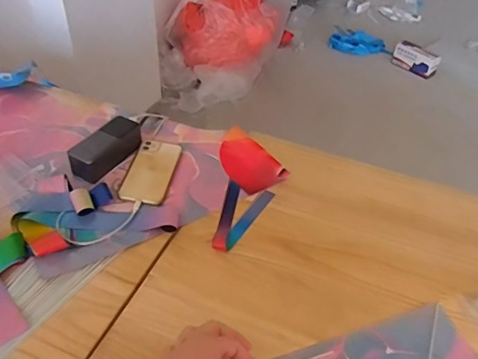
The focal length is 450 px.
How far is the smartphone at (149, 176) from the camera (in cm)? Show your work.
Edges: (161, 141), (138, 201)
Actual size across the line of sight ≈ 11.1 cm
Size in the image = sqrt((161 - 138)^2 + (201 - 141)^2) = 64 px
Distance from the camera = focal length * actual size / size in the image = 450 * 11.1 / 64 = 78.0 cm
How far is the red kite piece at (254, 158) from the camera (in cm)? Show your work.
Edges: (226, 131), (282, 181)
Actual size across the line of sight ≈ 13.5 cm
Size in the image = sqrt((282 - 226)^2 + (181 - 131)^2) = 75 px
Distance from the camera = focal length * actual size / size in the image = 450 * 13.5 / 75 = 81.0 cm
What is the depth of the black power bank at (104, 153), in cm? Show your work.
Edges: (72, 173), (140, 125)
Actual size across the line of sight ≈ 14.6 cm
Size in the image = sqrt((140 - 72)^2 + (173 - 125)^2) = 83 px
Distance from the camera = focal length * actual size / size in the image = 450 * 14.6 / 83 = 79.2 cm
